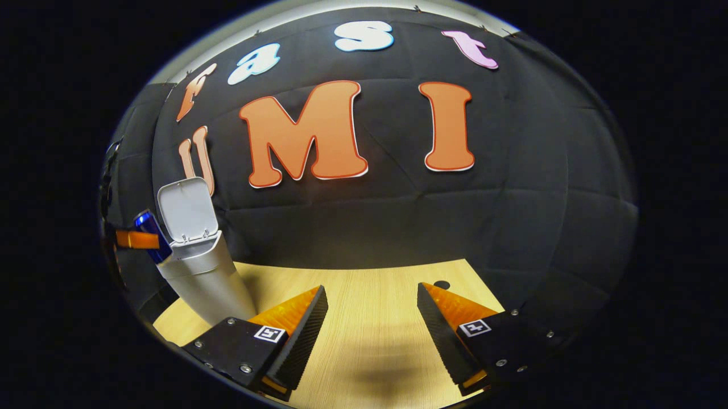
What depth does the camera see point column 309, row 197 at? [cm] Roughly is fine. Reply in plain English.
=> Along the camera's viewing axis, point column 309, row 197 is 58 cm out.
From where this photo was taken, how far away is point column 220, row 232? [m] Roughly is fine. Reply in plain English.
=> The camera sees point column 220, row 232 at a depth of 0.44 m.
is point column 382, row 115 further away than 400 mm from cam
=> yes
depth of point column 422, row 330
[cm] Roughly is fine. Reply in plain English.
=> Point column 422, row 330 appears at a camera distance of 37 cm.
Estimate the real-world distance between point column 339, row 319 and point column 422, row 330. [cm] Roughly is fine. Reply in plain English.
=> Measured point to point, point column 339, row 319 and point column 422, row 330 are 25 cm apart.
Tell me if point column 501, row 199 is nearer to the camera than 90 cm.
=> yes
